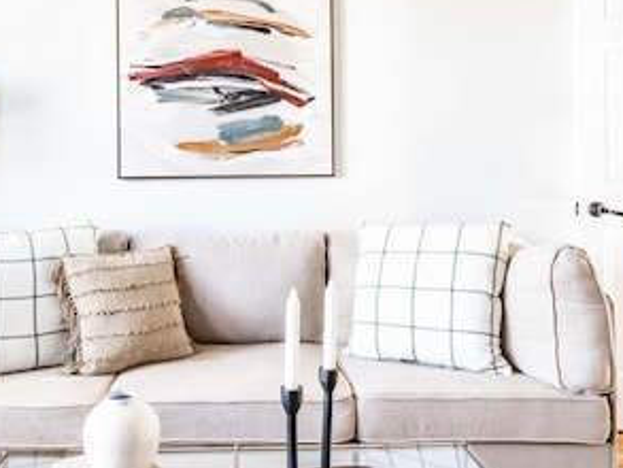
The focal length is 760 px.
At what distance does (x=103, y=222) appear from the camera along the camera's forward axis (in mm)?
3063

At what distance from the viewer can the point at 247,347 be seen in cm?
265

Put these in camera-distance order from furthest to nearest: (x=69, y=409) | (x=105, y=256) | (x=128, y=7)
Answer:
1. (x=128, y=7)
2. (x=105, y=256)
3. (x=69, y=409)

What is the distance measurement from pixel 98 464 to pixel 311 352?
1256 millimetres

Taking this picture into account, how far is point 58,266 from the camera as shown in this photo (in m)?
2.41

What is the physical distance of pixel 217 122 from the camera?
304 centimetres

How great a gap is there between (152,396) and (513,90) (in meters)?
1.96

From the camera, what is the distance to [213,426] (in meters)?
2.12

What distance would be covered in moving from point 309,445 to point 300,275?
96 centimetres

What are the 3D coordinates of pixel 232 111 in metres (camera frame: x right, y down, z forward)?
(-0.32, -0.50, 3.04)

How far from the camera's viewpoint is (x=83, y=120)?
3.03 metres

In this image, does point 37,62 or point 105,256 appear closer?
point 105,256

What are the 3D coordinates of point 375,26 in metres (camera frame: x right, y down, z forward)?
(0.26, -0.86, 3.11)

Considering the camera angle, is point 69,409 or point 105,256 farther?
point 105,256

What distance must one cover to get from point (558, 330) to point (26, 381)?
157 cm

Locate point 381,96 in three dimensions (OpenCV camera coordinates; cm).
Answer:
(28, -57, 314)

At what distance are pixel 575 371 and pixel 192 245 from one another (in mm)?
1332

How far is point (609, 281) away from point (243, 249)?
1.48 metres

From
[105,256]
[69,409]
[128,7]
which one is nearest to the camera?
[69,409]

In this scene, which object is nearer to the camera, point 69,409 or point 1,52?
point 69,409

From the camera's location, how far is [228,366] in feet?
7.81

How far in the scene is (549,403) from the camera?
2.22 meters

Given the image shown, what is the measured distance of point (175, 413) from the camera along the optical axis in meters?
2.11
